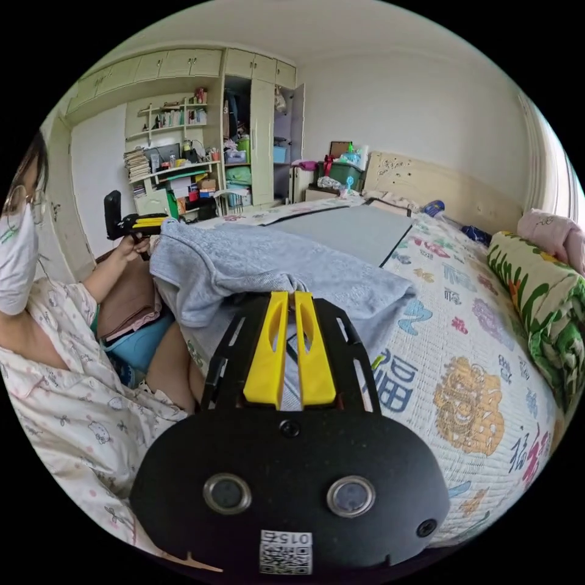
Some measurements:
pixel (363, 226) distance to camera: 0.88 m
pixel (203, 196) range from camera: 2.49 m
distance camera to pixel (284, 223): 0.86 m
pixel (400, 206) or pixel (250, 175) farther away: pixel (250, 175)
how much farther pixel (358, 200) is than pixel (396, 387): 1.59 m
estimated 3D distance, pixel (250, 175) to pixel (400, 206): 2.67 m
